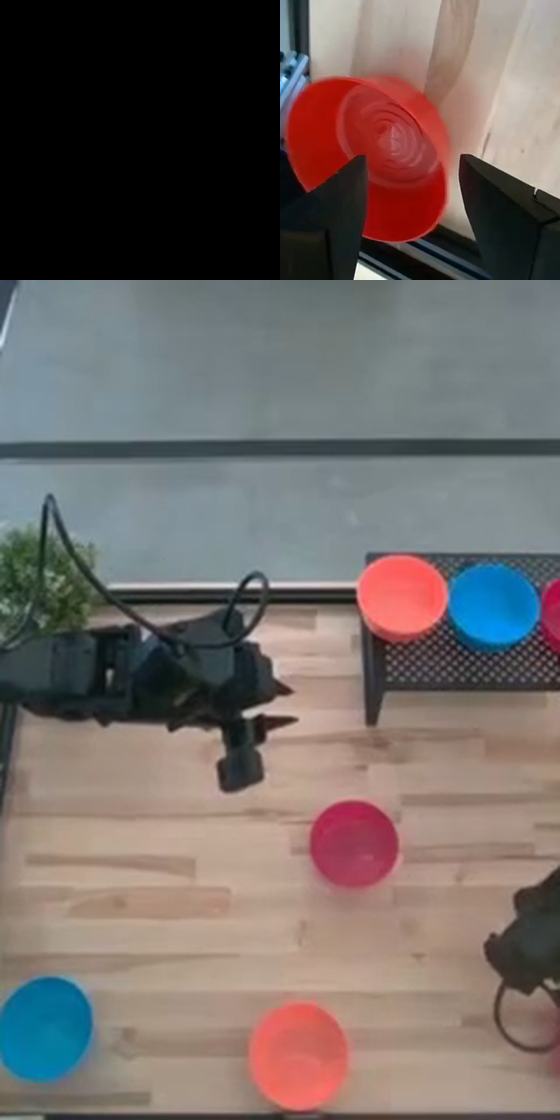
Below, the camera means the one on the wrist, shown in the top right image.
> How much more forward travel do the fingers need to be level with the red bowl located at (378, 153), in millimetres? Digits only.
109
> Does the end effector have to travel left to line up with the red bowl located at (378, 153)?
yes
